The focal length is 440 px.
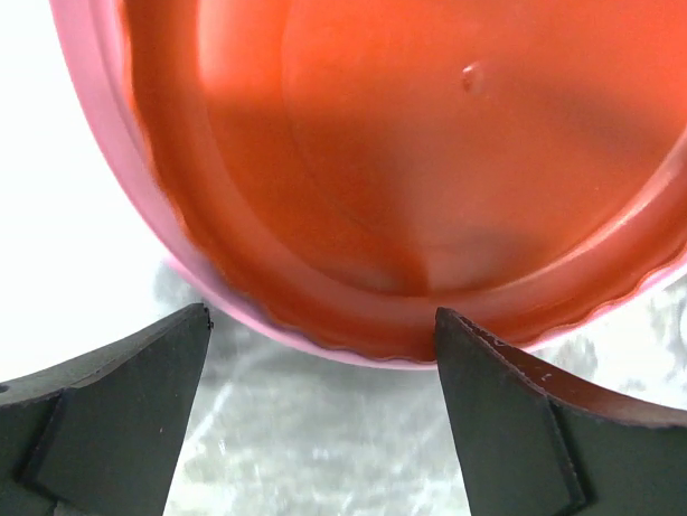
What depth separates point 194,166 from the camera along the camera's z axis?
4.92 inches

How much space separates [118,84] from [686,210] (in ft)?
0.580

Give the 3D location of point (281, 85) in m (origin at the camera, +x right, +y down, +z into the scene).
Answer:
(-0.018, -0.050, 0.128)

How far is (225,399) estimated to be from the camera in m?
0.164

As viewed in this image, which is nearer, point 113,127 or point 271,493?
point 113,127

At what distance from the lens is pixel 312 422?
0.566 feet

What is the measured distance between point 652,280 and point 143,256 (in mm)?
168

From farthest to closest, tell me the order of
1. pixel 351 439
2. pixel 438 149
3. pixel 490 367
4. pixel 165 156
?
1. pixel 351 439
2. pixel 438 149
3. pixel 165 156
4. pixel 490 367

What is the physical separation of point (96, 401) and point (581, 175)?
155mm

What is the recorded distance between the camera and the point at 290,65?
4.99 inches

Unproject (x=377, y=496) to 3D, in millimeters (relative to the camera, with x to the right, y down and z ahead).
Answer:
(15, 104, 189)

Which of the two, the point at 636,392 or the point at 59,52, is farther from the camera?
the point at 636,392

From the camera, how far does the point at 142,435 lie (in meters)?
0.100

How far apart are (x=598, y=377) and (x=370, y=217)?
0.414ft

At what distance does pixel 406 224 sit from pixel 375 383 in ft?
0.215

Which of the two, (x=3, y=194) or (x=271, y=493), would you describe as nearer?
(x=3, y=194)

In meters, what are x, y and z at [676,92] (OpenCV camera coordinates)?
(0.108, -0.054, 0.142)

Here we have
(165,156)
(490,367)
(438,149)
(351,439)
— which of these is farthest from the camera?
(351,439)

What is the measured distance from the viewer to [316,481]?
0.182 metres

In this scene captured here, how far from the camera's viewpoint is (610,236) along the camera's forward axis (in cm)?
15.5

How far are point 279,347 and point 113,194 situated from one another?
7.6 centimetres

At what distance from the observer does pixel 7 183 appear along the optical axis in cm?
13.0

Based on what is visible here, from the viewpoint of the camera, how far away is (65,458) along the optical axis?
7.2 cm
